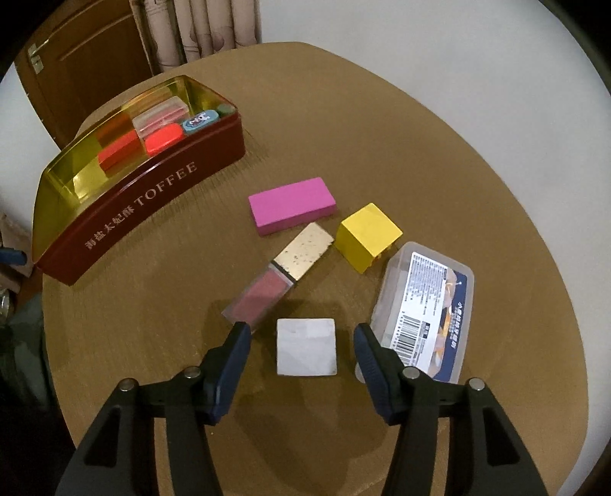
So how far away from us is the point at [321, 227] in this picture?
6.9 in
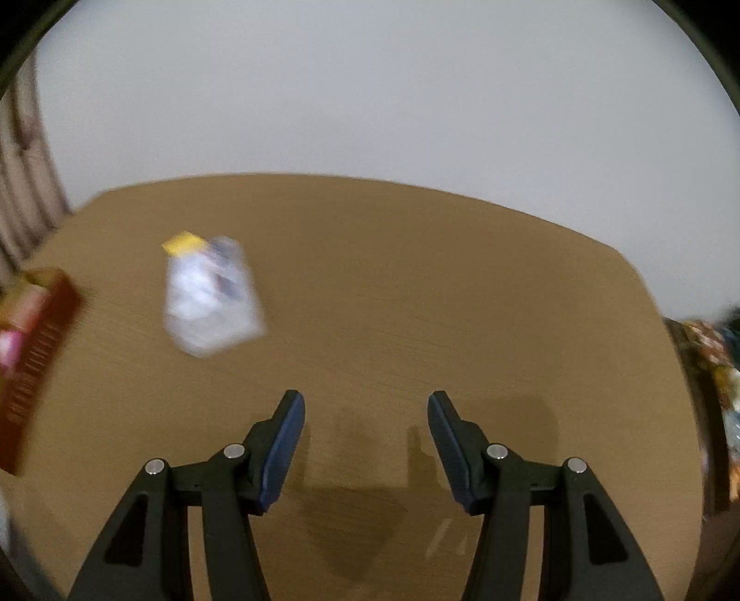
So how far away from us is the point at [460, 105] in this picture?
10.8 in
